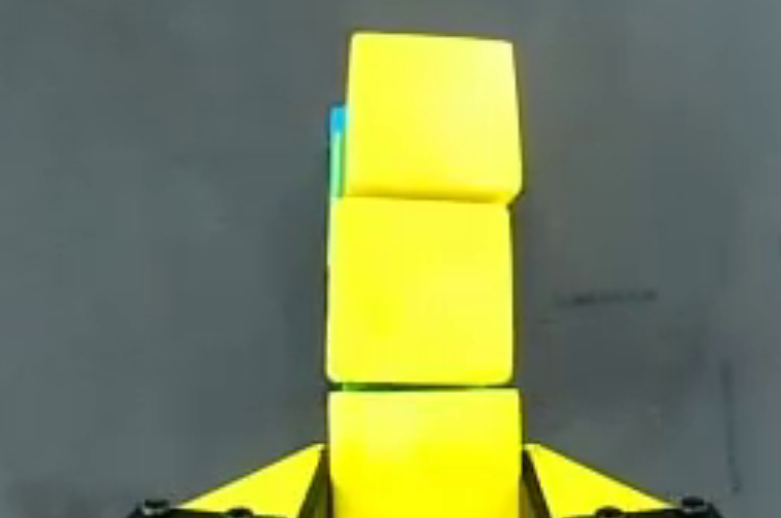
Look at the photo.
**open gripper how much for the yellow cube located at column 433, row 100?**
1.2 inches

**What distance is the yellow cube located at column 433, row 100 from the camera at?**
4.4 inches

